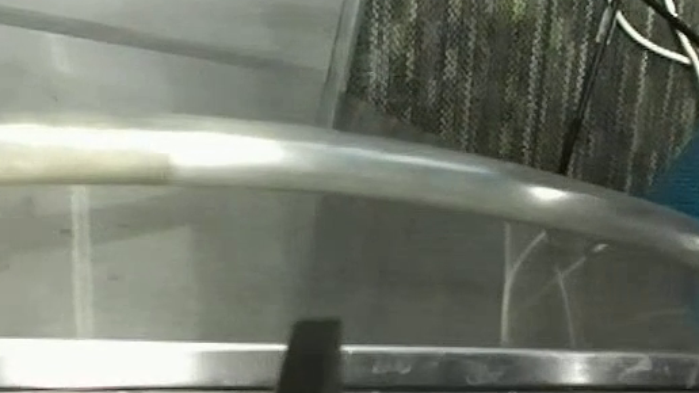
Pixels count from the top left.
The spot at [39, 23] has a depth from the camera of 107.3 centimeters.
Comparing the spot at [309, 134] with the spot at [626, 140], the object at greater depth is the spot at [626, 140].
Measured in 3D, the distance from the spot at [167, 336] to the dishwasher handle near [216, 149] is 6.6 centimeters.
